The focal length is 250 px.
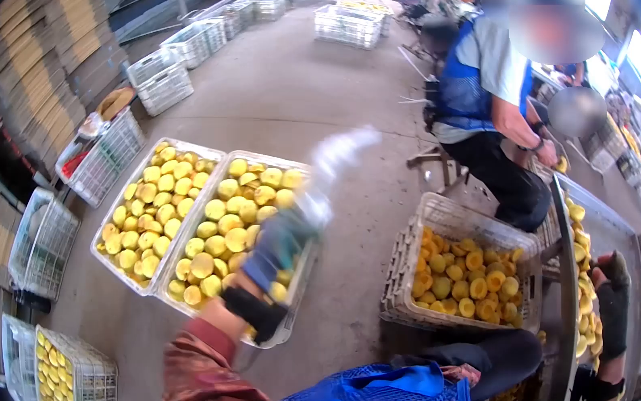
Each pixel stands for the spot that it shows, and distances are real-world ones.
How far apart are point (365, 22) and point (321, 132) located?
1.279 meters

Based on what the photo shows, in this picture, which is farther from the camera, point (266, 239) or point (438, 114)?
point (438, 114)

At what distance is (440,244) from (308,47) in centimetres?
183.1

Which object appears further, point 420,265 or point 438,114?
point 438,114

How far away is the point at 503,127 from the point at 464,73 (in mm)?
208

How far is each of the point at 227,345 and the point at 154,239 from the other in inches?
20.82

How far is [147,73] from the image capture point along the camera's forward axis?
157.3 centimetres

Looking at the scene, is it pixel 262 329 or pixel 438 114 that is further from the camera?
pixel 438 114

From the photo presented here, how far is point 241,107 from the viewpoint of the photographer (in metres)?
1.293

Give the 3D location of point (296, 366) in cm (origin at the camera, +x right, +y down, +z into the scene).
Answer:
(-7.3, 51.6, 64.8)

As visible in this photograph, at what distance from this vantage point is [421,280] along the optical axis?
70.8 cm

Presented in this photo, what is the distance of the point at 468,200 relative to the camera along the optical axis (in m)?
1.037

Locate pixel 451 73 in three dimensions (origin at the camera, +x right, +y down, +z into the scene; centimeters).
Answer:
(42.6, -41.9, 65.1)

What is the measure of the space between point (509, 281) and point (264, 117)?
130.8 cm

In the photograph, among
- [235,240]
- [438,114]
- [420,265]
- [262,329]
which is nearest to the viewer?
[262,329]

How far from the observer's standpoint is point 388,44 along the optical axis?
1.920 meters

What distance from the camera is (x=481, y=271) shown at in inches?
28.34

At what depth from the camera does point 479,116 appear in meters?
0.682

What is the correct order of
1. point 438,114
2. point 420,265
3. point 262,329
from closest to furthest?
point 262,329 < point 420,265 < point 438,114

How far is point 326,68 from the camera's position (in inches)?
62.12

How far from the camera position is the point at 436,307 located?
2.153 ft

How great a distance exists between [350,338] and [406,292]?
301mm

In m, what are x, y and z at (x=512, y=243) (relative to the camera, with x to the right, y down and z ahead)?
(0.732, 0.153, 0.727)
